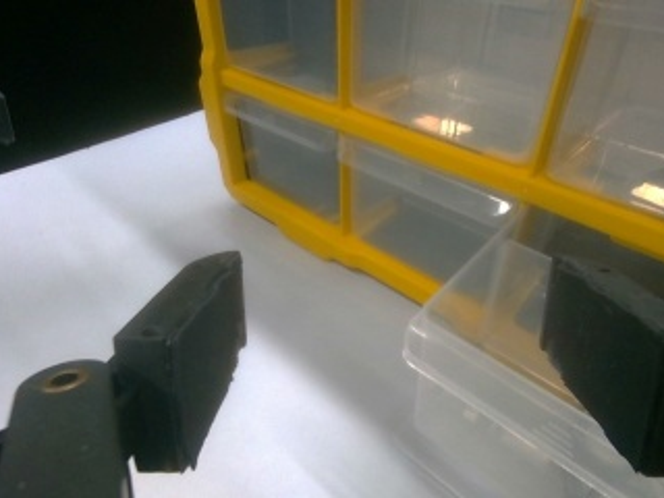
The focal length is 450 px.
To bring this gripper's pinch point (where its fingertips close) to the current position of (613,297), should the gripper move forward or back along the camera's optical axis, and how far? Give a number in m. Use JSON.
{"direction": "back", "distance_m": 0.038}

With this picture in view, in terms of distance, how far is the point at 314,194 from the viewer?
1.117 ft

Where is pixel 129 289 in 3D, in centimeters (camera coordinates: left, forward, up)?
(14.5, 33.0, -2.9)

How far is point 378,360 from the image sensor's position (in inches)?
10.78

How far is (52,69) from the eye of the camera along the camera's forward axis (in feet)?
1.569

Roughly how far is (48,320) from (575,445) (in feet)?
1.040

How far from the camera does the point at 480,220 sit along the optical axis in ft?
0.746

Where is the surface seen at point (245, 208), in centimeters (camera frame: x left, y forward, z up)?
(7.6, 40.5, 3.6)

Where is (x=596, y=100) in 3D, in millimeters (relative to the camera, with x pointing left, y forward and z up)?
(-107, 177, 60)

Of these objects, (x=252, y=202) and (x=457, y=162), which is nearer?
(x=457, y=162)

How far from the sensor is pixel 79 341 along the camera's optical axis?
29.4cm

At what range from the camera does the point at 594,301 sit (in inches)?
3.08

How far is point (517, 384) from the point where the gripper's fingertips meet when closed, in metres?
0.063

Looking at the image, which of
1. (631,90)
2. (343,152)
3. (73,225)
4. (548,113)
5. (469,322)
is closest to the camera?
(631,90)

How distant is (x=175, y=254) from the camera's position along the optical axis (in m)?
0.359

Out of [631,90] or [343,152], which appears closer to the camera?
[631,90]

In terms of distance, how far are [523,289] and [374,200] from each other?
116mm

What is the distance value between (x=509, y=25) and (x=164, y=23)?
0.463 metres

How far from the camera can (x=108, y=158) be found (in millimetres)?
485

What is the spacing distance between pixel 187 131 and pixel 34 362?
0.324 metres

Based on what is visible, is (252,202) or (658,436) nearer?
(658,436)

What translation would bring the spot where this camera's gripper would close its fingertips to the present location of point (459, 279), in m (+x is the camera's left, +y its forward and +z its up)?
(-0.038, 0.069, -0.006)

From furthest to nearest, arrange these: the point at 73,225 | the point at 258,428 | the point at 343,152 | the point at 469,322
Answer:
the point at 73,225 > the point at 343,152 > the point at 258,428 > the point at 469,322

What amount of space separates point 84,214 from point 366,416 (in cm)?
30.9

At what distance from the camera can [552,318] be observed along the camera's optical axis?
0.091 m

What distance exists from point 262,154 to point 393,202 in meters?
0.131

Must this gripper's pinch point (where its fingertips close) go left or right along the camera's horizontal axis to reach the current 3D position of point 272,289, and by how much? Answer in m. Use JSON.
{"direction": "left", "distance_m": 0.056}
